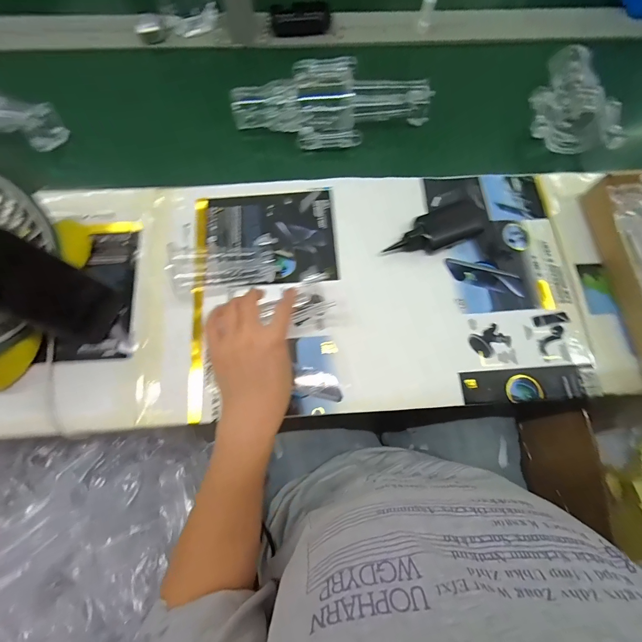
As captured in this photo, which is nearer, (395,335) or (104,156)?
(395,335)

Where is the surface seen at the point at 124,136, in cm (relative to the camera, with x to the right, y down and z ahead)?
(-33.3, -31.3, 55.6)

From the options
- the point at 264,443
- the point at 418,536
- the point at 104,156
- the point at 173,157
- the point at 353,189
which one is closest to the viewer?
the point at 418,536

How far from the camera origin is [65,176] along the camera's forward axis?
20.12 inches

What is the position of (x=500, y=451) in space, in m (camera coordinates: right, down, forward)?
(0.275, 0.199, 0.501)

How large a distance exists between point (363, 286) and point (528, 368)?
237 mm

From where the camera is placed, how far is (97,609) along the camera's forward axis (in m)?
0.408

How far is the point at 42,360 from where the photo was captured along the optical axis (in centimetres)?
40.2

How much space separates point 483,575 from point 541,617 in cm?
3.5

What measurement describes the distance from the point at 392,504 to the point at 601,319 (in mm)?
389

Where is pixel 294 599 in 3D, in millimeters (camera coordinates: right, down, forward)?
(-19, 203, 239)

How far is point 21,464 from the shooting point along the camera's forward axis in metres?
0.467

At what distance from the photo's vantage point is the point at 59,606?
1.398ft

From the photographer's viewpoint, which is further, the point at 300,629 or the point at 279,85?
the point at 279,85

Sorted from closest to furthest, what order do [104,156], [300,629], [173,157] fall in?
1. [300,629]
2. [104,156]
3. [173,157]

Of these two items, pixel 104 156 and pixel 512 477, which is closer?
pixel 512 477

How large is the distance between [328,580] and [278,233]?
396 mm

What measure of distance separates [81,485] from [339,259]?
462 mm

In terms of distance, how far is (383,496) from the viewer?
0.295m

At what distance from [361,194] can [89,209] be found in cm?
38.4

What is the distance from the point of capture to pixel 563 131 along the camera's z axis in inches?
20.69

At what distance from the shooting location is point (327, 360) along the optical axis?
418mm

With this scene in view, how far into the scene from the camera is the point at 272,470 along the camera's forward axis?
503mm
